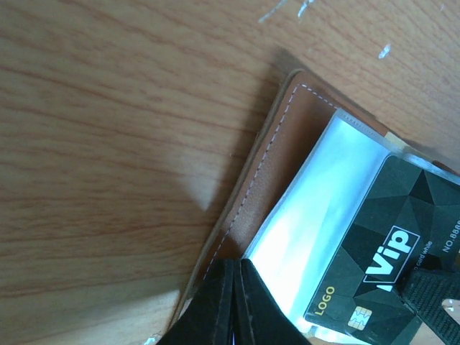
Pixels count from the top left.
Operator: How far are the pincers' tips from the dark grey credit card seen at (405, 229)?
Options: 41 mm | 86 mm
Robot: 86 mm
